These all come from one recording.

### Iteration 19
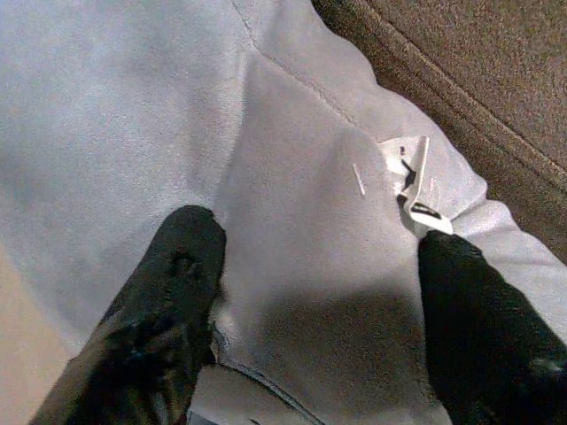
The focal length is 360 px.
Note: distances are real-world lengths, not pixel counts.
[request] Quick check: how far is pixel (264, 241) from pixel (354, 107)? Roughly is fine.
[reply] Around 4 centimetres
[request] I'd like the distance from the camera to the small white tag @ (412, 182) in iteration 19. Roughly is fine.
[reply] Around 9 centimetres
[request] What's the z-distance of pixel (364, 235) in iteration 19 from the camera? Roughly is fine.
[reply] Around 8 centimetres

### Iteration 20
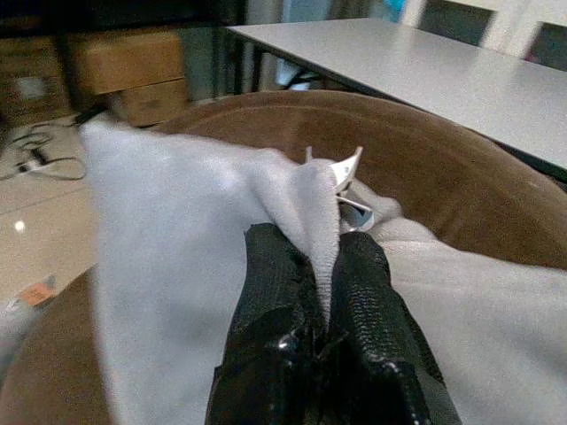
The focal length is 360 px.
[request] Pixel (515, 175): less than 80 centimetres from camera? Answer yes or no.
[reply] Yes
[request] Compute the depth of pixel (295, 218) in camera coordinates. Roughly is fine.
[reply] Around 8 centimetres
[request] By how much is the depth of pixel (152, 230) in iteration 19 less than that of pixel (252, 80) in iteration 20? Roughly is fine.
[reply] 86 centimetres
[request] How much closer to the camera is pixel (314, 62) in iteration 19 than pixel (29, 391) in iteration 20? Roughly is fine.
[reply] 40 centimetres
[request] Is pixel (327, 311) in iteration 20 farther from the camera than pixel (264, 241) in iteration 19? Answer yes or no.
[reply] No
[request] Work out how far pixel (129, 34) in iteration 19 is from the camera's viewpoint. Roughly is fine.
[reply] Around 9 centimetres
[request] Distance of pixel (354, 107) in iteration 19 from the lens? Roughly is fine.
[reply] Around 9 centimetres
